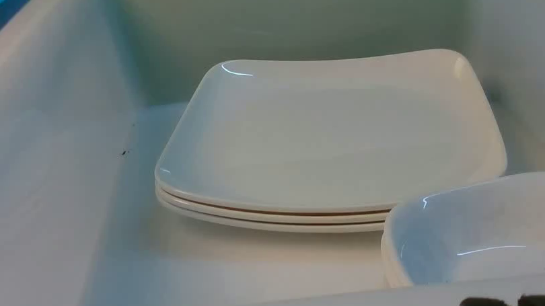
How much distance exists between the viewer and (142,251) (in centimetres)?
40.1

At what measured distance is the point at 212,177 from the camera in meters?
0.418

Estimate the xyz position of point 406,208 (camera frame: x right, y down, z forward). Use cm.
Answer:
(6.8, 2.8, 30.5)

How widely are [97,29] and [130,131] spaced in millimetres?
95

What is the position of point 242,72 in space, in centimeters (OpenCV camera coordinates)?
(-2.7, -7.2, 55.0)

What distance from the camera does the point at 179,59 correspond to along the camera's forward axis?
0.595 metres

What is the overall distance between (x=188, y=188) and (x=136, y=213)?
0.069 m

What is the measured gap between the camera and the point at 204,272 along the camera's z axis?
14.73 inches

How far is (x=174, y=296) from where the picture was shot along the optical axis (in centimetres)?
35.8

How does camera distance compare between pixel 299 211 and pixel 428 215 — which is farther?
pixel 299 211

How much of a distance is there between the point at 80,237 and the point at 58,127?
7.4cm

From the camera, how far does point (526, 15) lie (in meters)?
0.474

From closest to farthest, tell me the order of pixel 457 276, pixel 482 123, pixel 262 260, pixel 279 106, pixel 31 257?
pixel 457 276 → pixel 31 257 → pixel 262 260 → pixel 482 123 → pixel 279 106

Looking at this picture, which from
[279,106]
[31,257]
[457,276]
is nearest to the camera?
[457,276]

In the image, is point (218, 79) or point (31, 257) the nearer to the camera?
point (31, 257)

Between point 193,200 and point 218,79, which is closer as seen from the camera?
point 193,200

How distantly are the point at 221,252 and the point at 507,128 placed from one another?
0.858 ft

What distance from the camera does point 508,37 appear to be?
50.6 cm

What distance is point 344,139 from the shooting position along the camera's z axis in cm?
45.5

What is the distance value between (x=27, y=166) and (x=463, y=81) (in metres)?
0.335

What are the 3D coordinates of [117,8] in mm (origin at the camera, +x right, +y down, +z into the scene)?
(-143, -133, 568)

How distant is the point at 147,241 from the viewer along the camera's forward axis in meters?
0.410

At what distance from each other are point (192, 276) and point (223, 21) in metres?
0.287
